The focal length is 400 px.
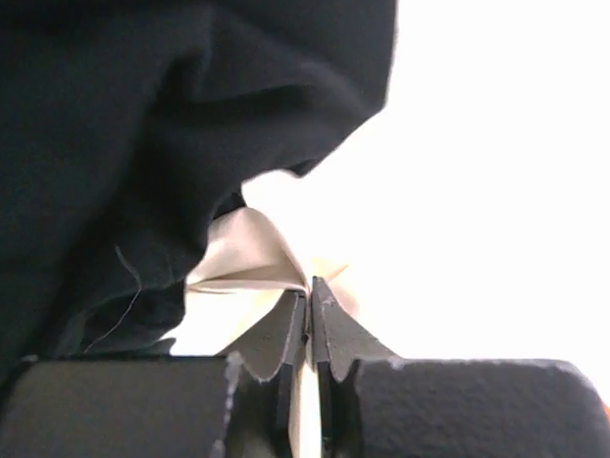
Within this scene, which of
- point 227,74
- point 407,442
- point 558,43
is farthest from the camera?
point 558,43

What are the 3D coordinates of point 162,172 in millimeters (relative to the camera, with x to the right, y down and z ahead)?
(-56, -22, 158)

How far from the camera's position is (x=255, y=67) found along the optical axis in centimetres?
15.3

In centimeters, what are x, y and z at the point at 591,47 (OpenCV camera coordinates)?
(15.7, -10.0, 21.6)

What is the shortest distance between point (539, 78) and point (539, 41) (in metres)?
0.02

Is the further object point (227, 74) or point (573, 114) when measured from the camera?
point (573, 114)

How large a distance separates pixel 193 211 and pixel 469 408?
14.6 centimetres

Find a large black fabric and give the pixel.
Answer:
(107, 140)

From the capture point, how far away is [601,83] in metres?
0.23

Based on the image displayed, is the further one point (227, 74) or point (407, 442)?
point (227, 74)

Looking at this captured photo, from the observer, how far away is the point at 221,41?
5.70 inches

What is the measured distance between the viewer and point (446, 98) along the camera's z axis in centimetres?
22.9

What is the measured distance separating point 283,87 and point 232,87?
0.02 metres

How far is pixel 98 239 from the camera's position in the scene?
6.14 inches

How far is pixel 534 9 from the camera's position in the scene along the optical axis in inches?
7.80

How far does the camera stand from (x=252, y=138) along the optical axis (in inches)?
6.41

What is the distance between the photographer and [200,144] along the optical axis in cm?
15.5

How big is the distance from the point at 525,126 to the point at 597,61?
0.05 m
